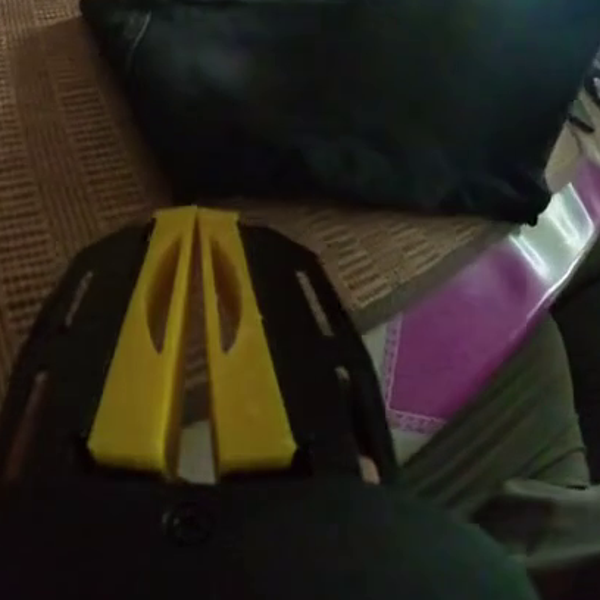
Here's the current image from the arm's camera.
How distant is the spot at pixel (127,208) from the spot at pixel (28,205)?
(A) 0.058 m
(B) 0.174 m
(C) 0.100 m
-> (A) 0.058 m
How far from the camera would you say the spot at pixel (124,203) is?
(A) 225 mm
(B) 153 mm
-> (A) 225 mm
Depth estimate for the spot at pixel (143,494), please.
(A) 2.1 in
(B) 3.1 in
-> (A) 2.1 in
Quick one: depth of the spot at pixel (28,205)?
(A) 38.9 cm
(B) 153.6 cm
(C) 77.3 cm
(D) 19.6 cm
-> (D) 19.6 cm
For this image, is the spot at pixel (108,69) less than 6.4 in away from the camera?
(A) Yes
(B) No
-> (B) No
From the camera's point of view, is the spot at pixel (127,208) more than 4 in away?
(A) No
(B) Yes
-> (B) Yes
